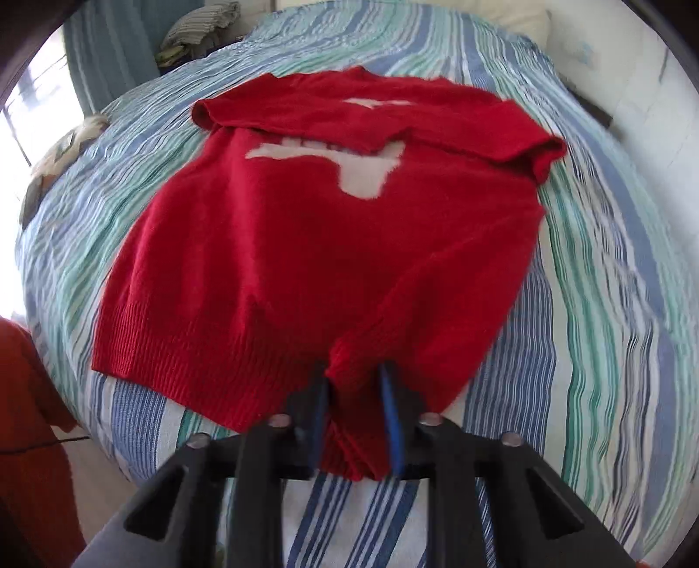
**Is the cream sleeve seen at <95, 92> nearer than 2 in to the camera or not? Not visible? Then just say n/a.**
n/a

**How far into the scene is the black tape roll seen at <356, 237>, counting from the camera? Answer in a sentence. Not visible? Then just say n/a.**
n/a

